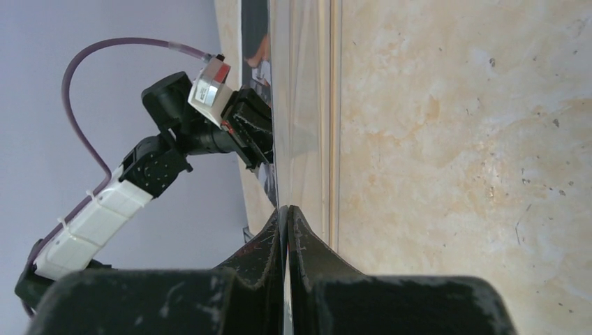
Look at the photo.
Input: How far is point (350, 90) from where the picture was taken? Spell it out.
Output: thirty-five centimetres
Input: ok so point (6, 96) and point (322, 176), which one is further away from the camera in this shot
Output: point (6, 96)
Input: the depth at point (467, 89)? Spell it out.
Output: twenty-two centimetres
